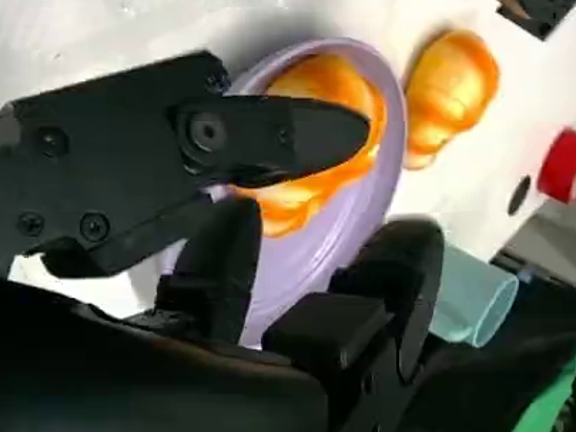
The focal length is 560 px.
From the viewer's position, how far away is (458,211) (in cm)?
56.8

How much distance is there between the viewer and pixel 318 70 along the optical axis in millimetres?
291

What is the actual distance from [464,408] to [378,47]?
74.1 centimetres

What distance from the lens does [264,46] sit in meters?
0.29

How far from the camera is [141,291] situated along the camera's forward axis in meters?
0.29

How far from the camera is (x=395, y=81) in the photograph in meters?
0.34

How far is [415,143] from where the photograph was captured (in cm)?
39.9

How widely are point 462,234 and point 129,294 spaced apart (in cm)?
42.1

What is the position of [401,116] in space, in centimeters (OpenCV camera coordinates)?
(7.3, -6.4, 36.2)

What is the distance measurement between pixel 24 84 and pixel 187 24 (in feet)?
0.24

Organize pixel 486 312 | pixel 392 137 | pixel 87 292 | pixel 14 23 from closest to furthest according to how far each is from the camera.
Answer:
pixel 14 23 → pixel 87 292 → pixel 392 137 → pixel 486 312

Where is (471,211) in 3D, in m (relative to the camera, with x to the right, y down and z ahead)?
(0.199, -0.005, 0.595)

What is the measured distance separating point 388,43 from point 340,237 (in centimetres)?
13.3

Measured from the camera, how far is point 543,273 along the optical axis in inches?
45.89

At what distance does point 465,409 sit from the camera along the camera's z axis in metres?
0.91

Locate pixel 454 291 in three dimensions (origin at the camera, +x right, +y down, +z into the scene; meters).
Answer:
(0.150, 0.068, 0.491)

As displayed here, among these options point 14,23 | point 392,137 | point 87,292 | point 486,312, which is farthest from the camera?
point 486,312

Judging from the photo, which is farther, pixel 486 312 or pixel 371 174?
pixel 486 312

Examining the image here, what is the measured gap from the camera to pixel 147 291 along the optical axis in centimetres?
29.8

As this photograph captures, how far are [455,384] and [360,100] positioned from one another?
78.7 centimetres

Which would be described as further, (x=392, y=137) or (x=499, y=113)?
(x=499, y=113)

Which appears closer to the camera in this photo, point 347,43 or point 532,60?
point 347,43
